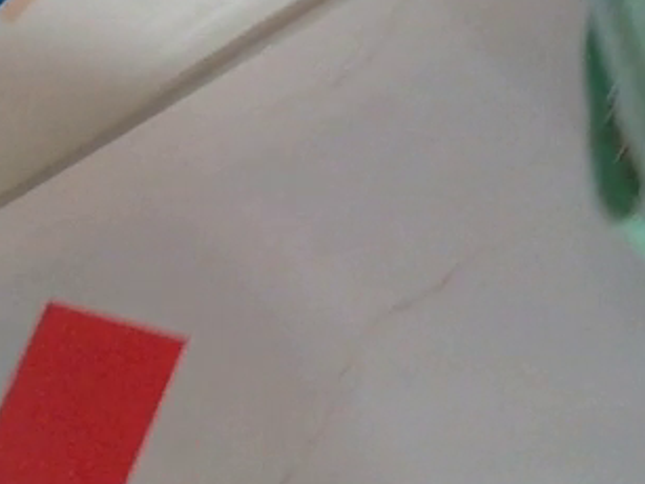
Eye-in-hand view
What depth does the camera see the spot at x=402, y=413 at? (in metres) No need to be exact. Somewhere near 0.36 metres.
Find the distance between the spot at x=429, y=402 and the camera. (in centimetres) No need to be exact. Close to 35 centimetres.
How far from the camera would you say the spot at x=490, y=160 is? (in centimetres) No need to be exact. Close to 39 centimetres.
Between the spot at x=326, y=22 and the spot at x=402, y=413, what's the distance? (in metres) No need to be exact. Straight line: 0.28 metres.
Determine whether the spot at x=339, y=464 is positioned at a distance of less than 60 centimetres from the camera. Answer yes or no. Yes
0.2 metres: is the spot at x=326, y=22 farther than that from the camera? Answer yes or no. Yes
